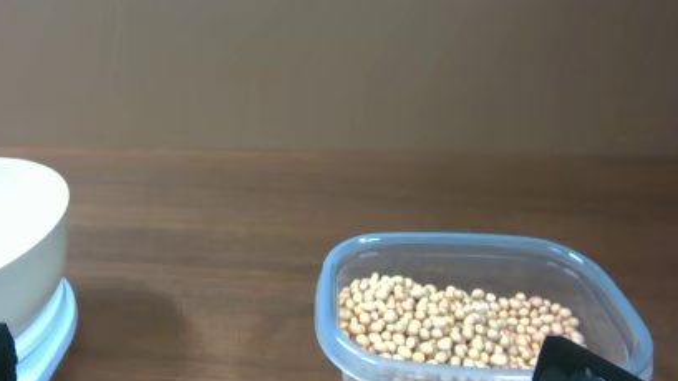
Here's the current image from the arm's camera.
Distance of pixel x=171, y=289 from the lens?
402 mm.
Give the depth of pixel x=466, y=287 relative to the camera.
351 mm.
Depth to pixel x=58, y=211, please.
294 mm.
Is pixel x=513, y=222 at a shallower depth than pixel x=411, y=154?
Yep.
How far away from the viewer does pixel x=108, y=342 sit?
350 mm.
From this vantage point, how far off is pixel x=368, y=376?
252 mm.
